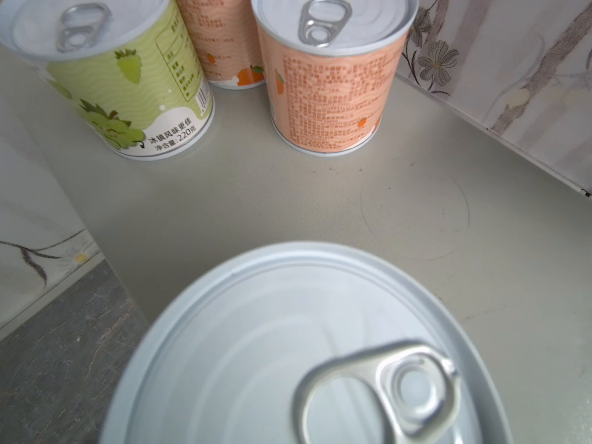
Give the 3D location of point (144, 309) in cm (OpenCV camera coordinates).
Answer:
(-7.4, 4.0, 12.4)

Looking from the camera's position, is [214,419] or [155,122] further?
[155,122]

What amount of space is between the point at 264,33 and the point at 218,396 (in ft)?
0.44

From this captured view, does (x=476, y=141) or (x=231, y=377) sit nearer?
(x=231, y=377)

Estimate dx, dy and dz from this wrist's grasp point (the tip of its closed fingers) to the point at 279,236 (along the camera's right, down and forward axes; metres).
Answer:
(-0.012, -0.042, 0.040)

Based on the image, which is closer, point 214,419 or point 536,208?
point 214,419

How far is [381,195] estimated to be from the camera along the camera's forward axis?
0.466 feet

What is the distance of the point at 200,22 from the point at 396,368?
0.19 metres

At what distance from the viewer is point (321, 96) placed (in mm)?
119

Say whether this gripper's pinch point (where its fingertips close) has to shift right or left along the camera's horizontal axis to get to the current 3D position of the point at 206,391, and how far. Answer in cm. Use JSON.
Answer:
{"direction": "left", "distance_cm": 2.9}

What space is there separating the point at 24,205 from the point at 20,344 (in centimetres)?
24.1

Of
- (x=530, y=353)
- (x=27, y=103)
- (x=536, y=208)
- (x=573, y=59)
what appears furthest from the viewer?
(x=573, y=59)

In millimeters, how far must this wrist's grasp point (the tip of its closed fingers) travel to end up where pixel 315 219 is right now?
67

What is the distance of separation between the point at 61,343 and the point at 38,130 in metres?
0.45

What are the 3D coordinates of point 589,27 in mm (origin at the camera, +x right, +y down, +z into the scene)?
(504, -312, 399)

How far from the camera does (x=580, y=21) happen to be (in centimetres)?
40.5

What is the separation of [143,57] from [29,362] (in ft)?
1.93

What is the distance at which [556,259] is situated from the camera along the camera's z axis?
0.12 meters

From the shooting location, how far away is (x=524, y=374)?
106mm

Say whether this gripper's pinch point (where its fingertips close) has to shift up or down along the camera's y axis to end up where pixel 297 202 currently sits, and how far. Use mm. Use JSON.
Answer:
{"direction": "up", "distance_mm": 61}

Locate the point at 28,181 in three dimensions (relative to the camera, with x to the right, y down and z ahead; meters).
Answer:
(-0.399, -0.057, 0.387)

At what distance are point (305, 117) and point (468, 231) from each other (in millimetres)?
106

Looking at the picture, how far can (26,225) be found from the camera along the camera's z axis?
42.1cm

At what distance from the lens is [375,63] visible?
109 mm

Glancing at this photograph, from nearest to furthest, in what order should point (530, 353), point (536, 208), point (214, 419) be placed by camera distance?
point (214, 419) → point (530, 353) → point (536, 208)

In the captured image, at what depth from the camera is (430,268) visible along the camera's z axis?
0.12 meters

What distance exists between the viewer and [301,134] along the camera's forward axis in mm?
144
